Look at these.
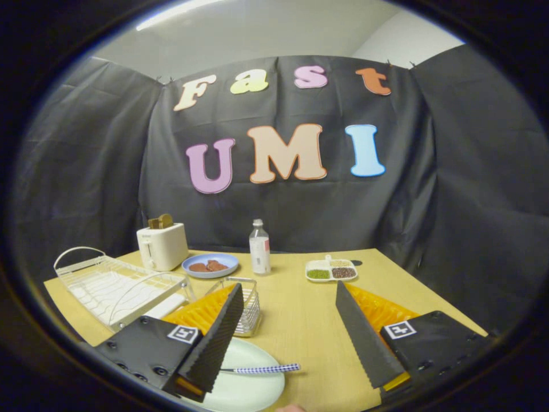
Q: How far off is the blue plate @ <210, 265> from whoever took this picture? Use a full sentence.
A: Seen from the camera, the blue plate @ <210, 265> lies at a depth of 598 millimeters.
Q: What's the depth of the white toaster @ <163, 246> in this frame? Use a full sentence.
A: In camera coordinates, the white toaster @ <163, 246> has a depth of 550 millimeters.
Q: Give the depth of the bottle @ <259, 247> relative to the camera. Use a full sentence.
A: From where the picture was taken, the bottle @ <259, 247> is about 546 millimeters away.
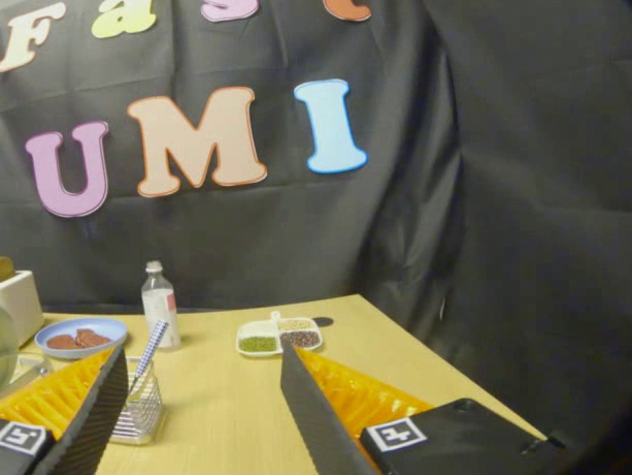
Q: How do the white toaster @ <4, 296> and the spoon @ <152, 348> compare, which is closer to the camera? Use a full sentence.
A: Between the spoon @ <152, 348> and the white toaster @ <4, 296>, the nearer to the camera turns out to be the spoon.
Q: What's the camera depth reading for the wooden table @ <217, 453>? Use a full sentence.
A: In this image, the depth of the wooden table @ <217, 453> is roughly 294 millimeters.
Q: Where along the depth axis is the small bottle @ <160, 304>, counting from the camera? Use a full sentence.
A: The depth at the small bottle @ <160, 304> is 553 millimeters.
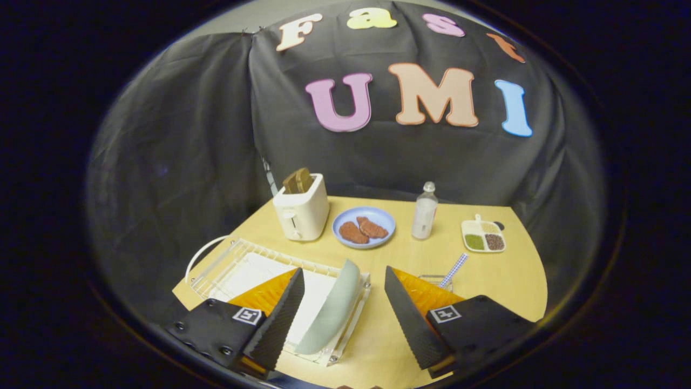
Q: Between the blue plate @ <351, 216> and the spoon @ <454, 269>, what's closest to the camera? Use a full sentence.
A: Between the blue plate @ <351, 216> and the spoon @ <454, 269>, the one more in the foreground is the spoon.
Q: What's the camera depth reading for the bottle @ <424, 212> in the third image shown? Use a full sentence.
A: The bottle @ <424, 212> in the third image shown lies at roughly 457 millimeters from the camera.
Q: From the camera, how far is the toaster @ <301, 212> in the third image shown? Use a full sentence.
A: By my estimate, the toaster @ <301, 212> in the third image shown is 488 millimeters from the camera.
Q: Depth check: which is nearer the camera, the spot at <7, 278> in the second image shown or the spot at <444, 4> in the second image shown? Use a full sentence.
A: For the spot at <7, 278> in the second image shown versus the spot at <444, 4> in the second image shown, closer to the camera is the spot at <7, 278> in the second image shown.
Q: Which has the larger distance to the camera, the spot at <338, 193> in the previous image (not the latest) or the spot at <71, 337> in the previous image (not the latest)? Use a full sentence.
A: Seen from the camera, of the spot at <338, 193> in the previous image (not the latest) and the spot at <71, 337> in the previous image (not the latest) the further one is the spot at <338, 193> in the previous image (not the latest).
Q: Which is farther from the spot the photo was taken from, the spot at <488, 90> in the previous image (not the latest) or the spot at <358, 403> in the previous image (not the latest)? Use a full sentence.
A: Of the spot at <488, 90> in the previous image (not the latest) and the spot at <358, 403> in the previous image (not the latest), the more distant from the viewpoint is the spot at <488, 90> in the previous image (not the latest).
